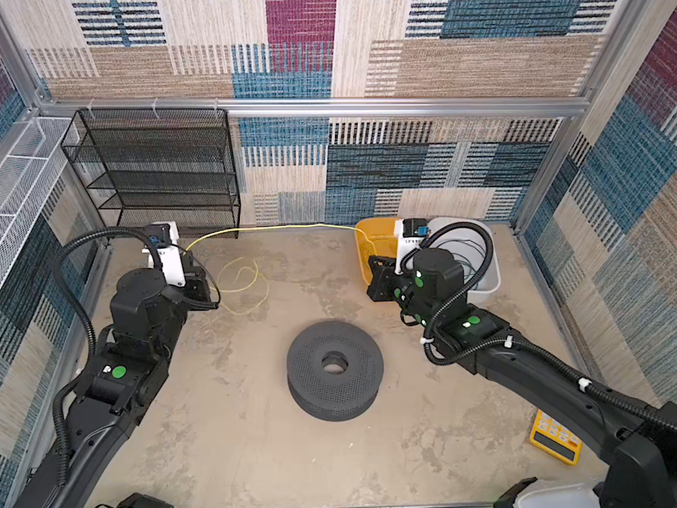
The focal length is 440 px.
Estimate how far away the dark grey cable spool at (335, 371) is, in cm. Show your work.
Edges: (335, 320), (335, 422)
Real size ≈ 21.0 cm
Size in the image = 422 - 320 = 102 px
Distance = focal length * real size / size in the image = 440 * 21.0 / 102 = 90.6 cm
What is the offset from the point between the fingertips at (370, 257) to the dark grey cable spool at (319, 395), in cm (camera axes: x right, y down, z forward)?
-9.4, 26.8, 3.2
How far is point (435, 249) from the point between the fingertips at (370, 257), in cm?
19.3
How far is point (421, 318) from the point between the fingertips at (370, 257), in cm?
19.6
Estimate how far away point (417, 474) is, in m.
0.820
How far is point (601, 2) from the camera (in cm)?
84.6
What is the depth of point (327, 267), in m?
1.148
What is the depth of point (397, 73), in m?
0.944
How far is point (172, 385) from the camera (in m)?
0.936
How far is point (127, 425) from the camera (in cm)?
48.7
